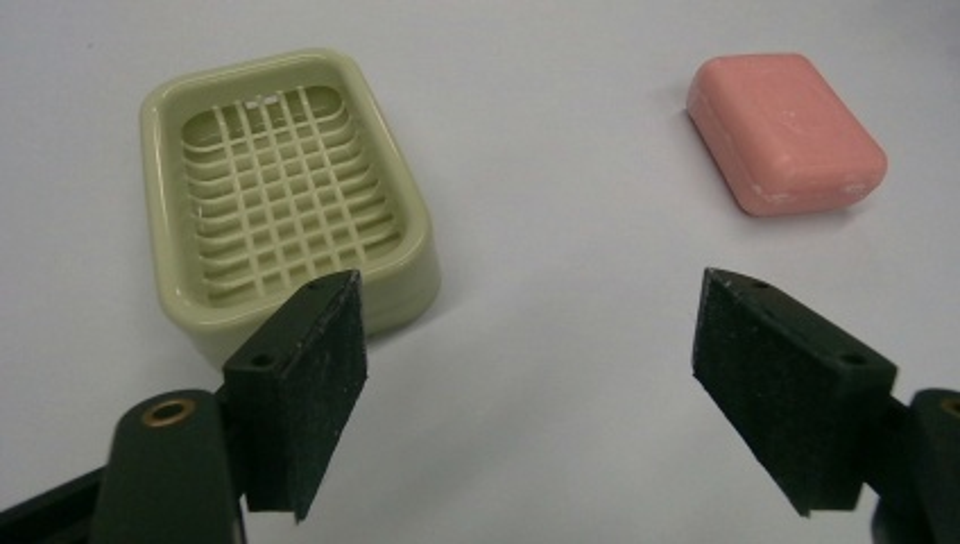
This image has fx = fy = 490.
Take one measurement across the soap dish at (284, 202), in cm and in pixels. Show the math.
Physical size ≈ 8.4 cm
Opposite edges: (152, 229), (410, 177)
Size in the image = √((410 − 152)² + (229 − 177)²) = 263 px
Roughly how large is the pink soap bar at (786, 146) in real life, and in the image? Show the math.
Physical size ≈ 8.2 cm
Opposite edges: (714, 59), (835, 206)
Size in the image = √((835 − 714)² + (206 − 59)²) = 190 px
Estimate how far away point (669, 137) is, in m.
0.232
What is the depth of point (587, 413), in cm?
16.1
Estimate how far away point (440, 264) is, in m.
0.189
